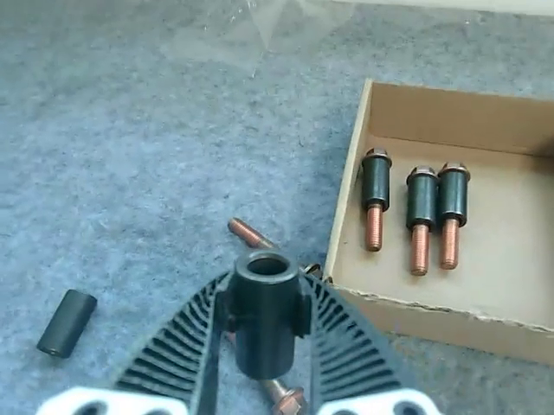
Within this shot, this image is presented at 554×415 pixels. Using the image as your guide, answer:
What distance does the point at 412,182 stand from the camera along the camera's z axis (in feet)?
0.839

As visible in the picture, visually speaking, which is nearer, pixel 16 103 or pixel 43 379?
pixel 43 379

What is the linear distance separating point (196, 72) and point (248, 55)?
0.051 m

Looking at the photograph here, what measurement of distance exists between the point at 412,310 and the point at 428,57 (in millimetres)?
267

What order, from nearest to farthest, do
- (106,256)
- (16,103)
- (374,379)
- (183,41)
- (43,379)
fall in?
(374,379) < (43,379) < (106,256) < (16,103) < (183,41)

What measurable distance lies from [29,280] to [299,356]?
17.5 cm

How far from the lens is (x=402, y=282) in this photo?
0.764 ft

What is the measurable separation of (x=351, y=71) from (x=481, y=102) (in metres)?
0.130

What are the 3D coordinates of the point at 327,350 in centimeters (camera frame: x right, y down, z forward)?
(0.9, 3.4, 9.2)

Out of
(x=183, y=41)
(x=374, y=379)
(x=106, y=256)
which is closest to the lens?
(x=374, y=379)

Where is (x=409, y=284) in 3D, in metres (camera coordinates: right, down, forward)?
(0.072, 0.045, 0.232)

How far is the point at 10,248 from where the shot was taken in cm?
26.2

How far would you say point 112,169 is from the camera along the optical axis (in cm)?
29.9

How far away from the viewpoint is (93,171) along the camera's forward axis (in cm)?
29.8

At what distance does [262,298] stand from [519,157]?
0.816ft

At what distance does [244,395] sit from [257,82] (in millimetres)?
257

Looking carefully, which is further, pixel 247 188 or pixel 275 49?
pixel 275 49

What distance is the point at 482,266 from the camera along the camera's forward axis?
0.771 feet

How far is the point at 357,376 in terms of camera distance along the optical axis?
0.276ft

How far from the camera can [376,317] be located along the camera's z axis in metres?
0.201

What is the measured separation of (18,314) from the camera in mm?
234

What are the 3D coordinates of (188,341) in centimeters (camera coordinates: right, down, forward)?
(-2.3, 3.1, 9.2)

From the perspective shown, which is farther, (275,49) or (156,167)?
(275,49)
